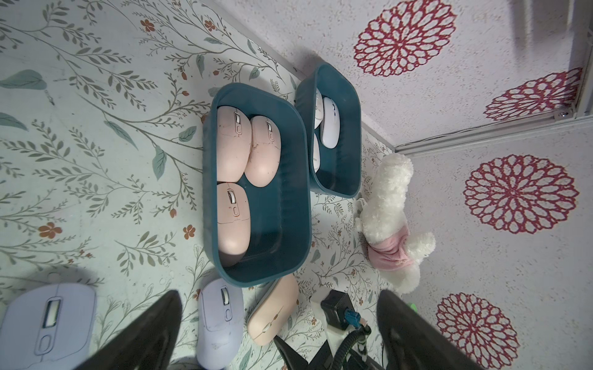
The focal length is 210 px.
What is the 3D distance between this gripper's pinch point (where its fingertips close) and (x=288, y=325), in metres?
0.327

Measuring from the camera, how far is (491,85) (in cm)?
48.7

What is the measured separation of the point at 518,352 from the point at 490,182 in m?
0.408

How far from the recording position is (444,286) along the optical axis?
0.639 meters

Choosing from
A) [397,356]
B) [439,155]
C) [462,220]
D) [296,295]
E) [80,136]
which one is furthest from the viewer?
[439,155]

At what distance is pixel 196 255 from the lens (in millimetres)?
280

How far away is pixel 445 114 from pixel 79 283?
0.823 m

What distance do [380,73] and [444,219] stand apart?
512mm

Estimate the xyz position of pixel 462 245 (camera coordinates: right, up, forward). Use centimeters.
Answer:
(55.3, -17.8, 63.1)

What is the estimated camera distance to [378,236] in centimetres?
48.9

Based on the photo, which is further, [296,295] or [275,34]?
[275,34]

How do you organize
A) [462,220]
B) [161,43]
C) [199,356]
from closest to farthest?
[199,356], [161,43], [462,220]

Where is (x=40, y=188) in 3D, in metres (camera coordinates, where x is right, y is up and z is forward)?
(-0.226, -0.004, 0.193)

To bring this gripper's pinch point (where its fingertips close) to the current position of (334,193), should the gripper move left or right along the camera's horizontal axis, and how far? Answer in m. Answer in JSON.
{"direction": "right", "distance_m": 0.098}

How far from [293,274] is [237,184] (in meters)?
0.194

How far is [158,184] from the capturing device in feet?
0.853

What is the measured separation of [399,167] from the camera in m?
0.459

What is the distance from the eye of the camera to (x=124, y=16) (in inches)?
10.02

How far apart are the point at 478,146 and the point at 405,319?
2.732 feet

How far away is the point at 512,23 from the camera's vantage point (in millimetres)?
360

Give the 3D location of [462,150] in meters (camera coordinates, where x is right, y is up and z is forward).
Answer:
(0.598, 0.101, 0.684)

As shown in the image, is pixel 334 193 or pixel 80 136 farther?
pixel 334 193

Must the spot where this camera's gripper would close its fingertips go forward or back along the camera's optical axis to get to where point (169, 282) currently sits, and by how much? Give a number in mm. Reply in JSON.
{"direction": "forward", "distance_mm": 158}

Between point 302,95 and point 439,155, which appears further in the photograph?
point 439,155

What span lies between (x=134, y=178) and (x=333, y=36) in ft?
1.359

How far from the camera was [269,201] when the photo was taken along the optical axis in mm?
368

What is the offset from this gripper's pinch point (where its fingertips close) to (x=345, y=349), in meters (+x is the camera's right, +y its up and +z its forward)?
(0.072, -0.125, 0.137)
